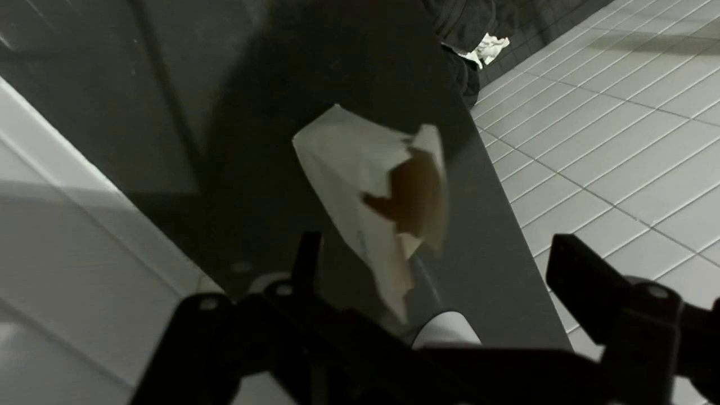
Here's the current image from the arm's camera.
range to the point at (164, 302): 8.8 inches
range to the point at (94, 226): 8.3 inches
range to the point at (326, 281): 11.9 inches
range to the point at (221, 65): 8.7 inches
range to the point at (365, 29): 8.9 inches
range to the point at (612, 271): 5.0 inches
